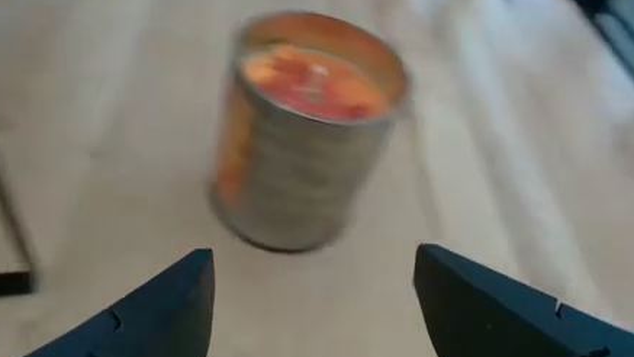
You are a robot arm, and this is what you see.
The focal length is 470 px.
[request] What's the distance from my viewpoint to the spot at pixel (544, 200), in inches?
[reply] 12.6
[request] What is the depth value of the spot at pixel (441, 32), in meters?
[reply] 0.431
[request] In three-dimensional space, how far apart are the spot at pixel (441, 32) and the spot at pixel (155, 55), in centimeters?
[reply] 25.5
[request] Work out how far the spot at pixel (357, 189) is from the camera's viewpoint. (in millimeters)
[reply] 220
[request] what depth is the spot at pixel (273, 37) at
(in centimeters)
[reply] 21.6
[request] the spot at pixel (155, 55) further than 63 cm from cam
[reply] no
